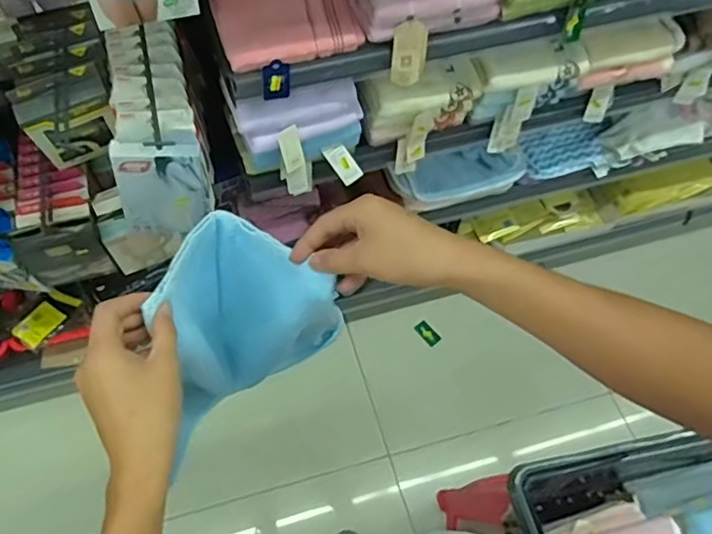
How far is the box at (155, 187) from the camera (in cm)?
87.2
